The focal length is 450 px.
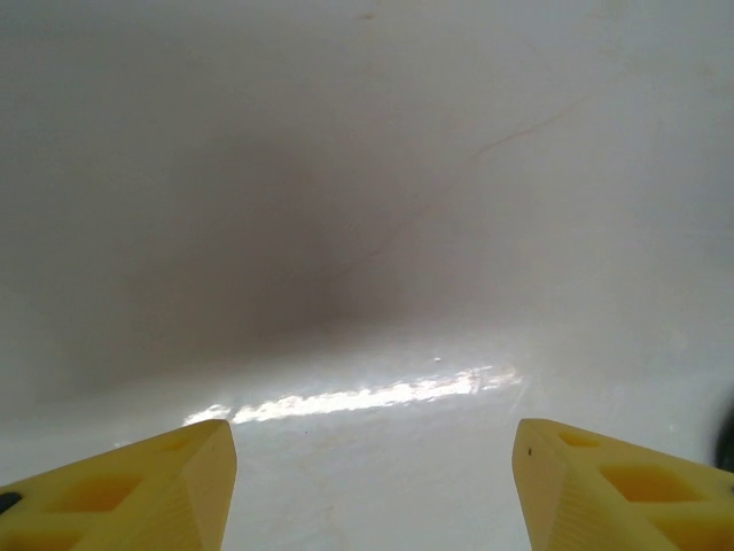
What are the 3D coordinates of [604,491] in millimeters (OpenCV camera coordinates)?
(33, 30, 62)

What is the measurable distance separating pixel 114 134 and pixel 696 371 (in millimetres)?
197

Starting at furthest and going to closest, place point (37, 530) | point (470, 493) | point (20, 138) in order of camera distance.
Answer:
point (470, 493)
point (20, 138)
point (37, 530)

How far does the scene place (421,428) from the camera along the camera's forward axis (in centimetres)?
13.6

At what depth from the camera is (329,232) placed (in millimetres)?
116

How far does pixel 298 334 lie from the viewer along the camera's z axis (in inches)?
4.72

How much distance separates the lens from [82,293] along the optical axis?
0.104m

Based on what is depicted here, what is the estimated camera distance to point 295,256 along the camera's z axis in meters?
0.115

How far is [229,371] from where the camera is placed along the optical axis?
117 millimetres

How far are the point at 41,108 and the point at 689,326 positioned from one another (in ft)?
0.653

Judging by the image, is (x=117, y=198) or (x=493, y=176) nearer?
(x=117, y=198)

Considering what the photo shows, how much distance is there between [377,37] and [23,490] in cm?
11.2

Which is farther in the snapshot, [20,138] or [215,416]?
[215,416]

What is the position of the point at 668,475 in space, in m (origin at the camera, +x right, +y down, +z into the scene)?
(0.045, 0.030, 0.066)

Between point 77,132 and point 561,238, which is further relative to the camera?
point 561,238

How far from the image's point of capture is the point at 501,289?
0.437 ft

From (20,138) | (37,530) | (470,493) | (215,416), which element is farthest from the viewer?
(470,493)

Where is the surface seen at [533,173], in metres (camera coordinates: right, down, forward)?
(0.047, -0.028, 0.128)

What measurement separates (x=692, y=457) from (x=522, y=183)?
13.1cm

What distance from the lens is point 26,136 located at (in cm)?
9.5

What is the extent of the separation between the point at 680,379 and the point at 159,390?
17.1cm

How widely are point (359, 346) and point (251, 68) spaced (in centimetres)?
7.5

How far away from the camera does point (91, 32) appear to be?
0.310 ft
